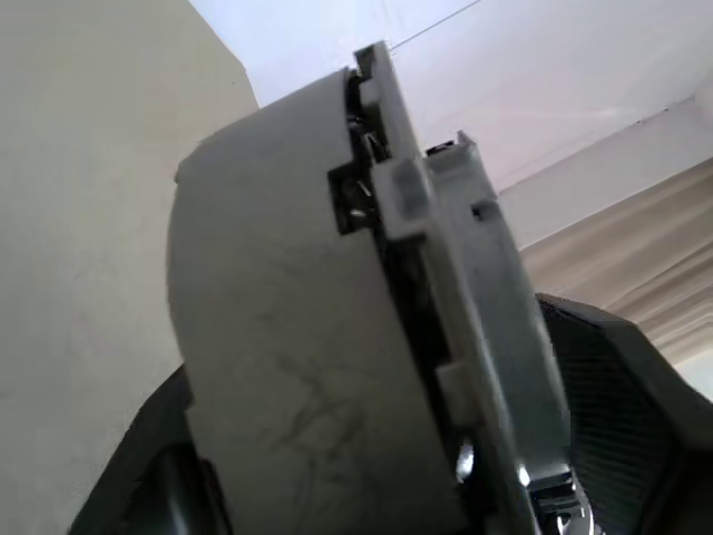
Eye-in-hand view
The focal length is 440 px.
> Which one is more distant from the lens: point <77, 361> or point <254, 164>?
point <77, 361>
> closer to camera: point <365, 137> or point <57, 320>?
point <365, 137>
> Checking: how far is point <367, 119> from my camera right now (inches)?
approximately 2.7 inches
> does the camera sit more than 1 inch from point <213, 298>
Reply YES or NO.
YES
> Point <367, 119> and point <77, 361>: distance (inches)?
approximately 7.1 inches
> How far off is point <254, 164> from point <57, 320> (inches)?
approximately 6.7 inches
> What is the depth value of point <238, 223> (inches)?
approximately 2.4 inches
